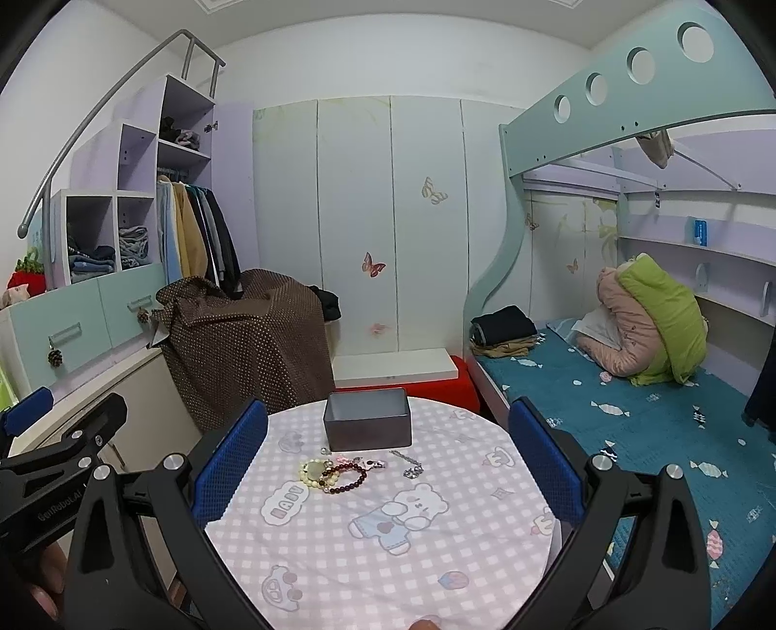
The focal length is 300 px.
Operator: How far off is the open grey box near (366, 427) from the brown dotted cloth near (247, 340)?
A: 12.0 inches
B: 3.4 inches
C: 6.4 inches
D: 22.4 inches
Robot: D
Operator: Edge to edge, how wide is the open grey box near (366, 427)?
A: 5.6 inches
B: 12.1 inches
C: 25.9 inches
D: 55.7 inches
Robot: A
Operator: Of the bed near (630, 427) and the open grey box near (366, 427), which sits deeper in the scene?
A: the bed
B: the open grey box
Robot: A
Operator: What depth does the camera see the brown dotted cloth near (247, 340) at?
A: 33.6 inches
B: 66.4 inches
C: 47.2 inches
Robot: A
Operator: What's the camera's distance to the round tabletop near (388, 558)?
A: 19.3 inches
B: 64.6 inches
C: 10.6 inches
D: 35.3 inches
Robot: C
